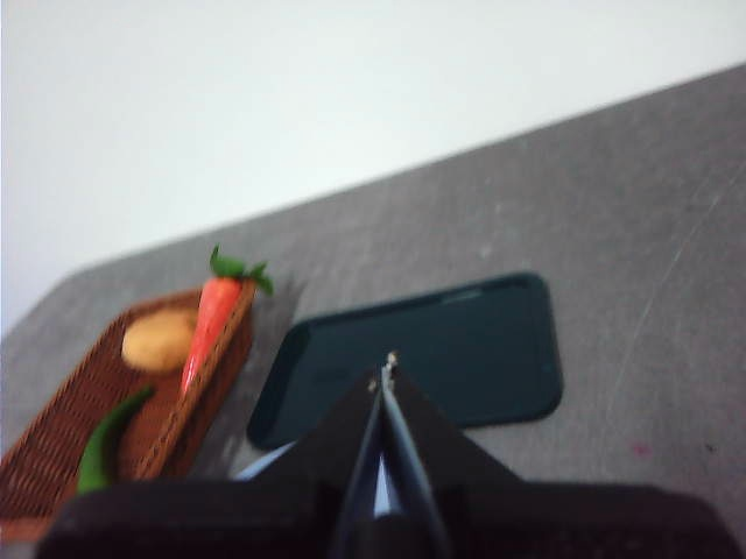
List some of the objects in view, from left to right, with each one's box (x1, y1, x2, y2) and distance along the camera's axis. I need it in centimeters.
brown basket: [0, 282, 254, 540], 49.2 cm
green chili pepper: [77, 385, 154, 494], 45.8 cm
yellow potato: [122, 309, 197, 374], 52.5 cm
red carrot: [181, 246, 273, 395], 52.6 cm
dark green tray: [247, 274, 562, 448], 42.9 cm

